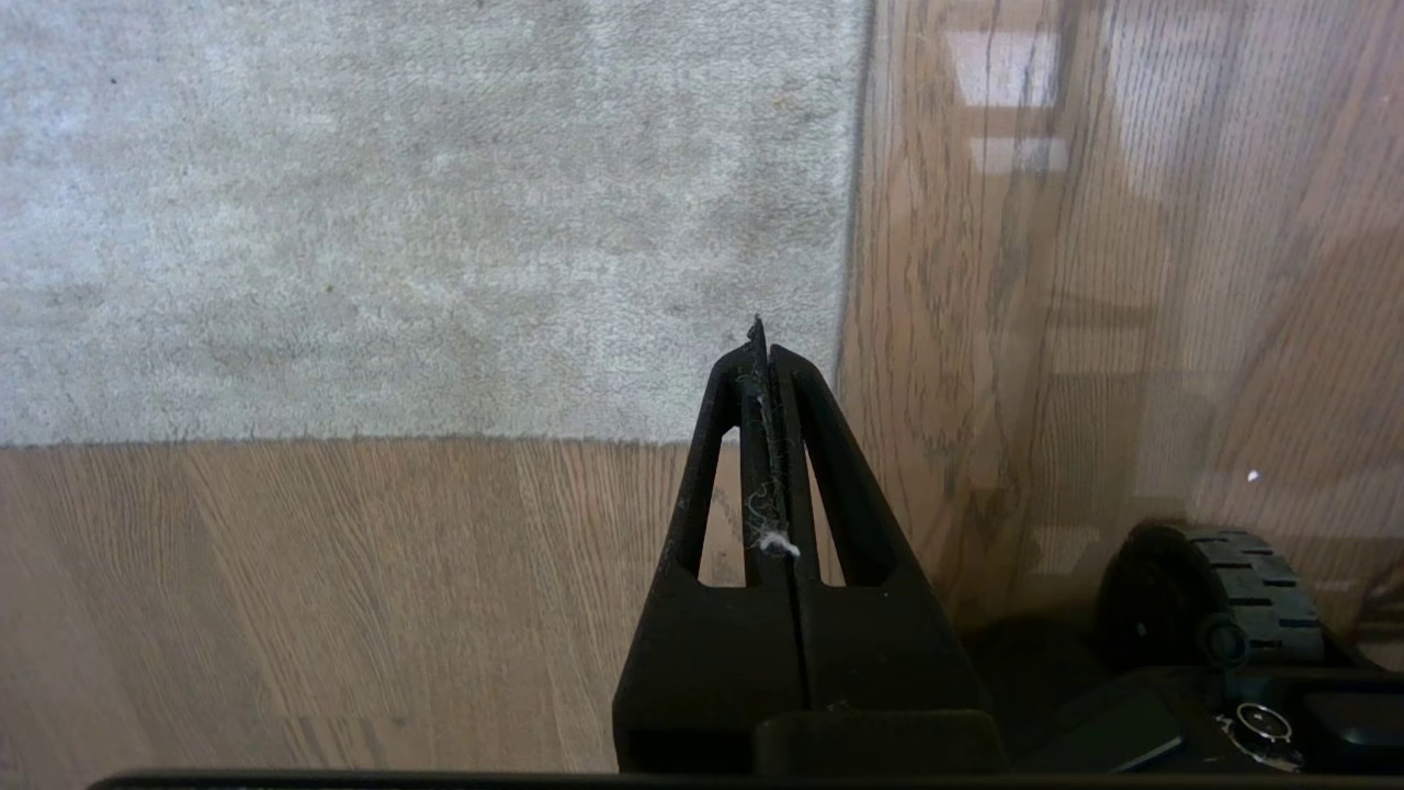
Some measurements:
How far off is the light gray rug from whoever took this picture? 17.5in.
